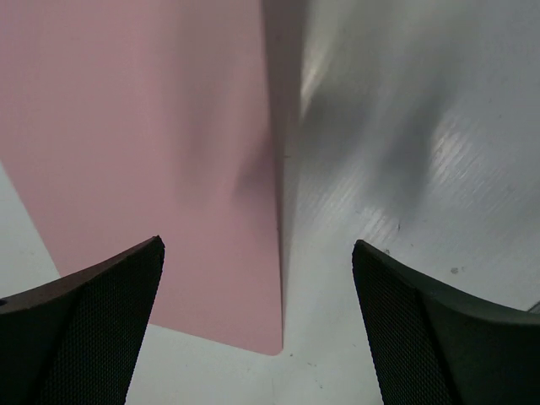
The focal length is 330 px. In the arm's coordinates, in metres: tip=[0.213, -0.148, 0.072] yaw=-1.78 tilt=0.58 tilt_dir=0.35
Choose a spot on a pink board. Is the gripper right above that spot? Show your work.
Pink board: at (136, 138)
Going straight down, the gripper lands at: (293, 197)
Offset right in the picture ≈ -0.112 m
Offset up in the picture ≈ 0.028 m
Picture right, in the arm's axes = (cos(yaw), sin(yaw)) = (cos(-1.78), sin(-1.78)) = (-0.208, -0.978)
Picture up, in the arm's axes = (-sin(yaw), cos(yaw)) = (0.978, -0.208)
Move = offset right × picture right + offset up × picture up = -0.112 × (-0.208, -0.978) + 0.028 × (0.978, -0.208) = (0.051, 0.104) m
Goal = tip + move = (0.213, -0.148) + (0.051, 0.104) = (0.264, -0.044) m
Length of the move = √(0.051² + 0.104²) = 0.116 m
Lined up (within 0.02 m)? 0.116 ≥ 0.02, so no
